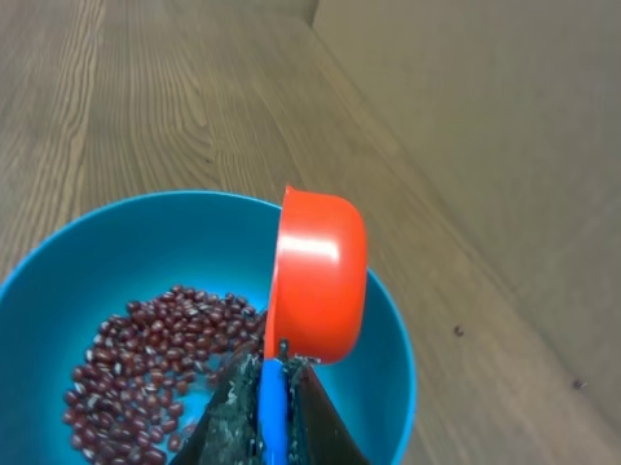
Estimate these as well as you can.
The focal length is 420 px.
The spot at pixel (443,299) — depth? 36.7 cm.
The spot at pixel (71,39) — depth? 53.1 cm.
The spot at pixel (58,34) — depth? 53.1 cm.
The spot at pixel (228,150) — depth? 44.2 cm.
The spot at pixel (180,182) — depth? 38.1 cm.
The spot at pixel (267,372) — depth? 8.3 cm.
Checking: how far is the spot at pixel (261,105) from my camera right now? 53.6 cm.
